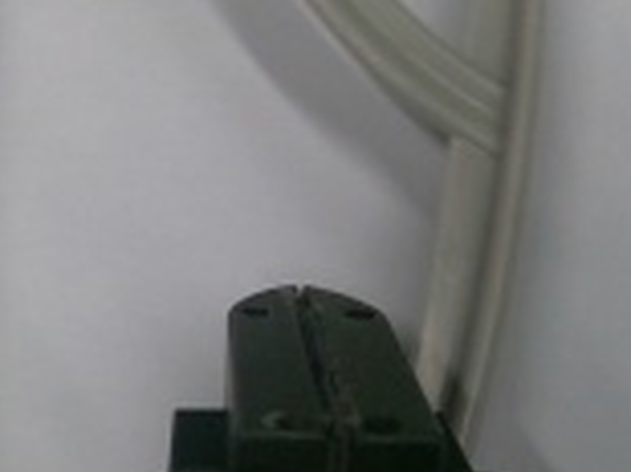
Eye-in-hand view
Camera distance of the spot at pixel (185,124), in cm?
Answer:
around 12.4 centimeters
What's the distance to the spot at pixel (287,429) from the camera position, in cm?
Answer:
around 7.2 centimeters
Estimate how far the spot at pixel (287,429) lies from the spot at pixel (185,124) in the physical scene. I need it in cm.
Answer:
around 6.3 centimeters
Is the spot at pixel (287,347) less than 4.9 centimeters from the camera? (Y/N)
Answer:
N
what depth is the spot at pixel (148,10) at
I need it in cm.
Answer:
around 12.9 centimeters
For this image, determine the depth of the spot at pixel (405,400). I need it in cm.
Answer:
around 7.7 centimeters
